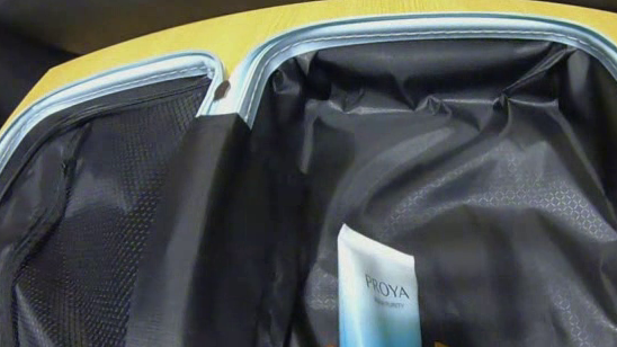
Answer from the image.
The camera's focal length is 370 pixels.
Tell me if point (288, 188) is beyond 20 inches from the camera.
No

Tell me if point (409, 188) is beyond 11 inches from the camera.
No

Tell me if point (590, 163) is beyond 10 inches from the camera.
No

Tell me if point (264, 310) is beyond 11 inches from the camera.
No

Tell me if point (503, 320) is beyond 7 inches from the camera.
No

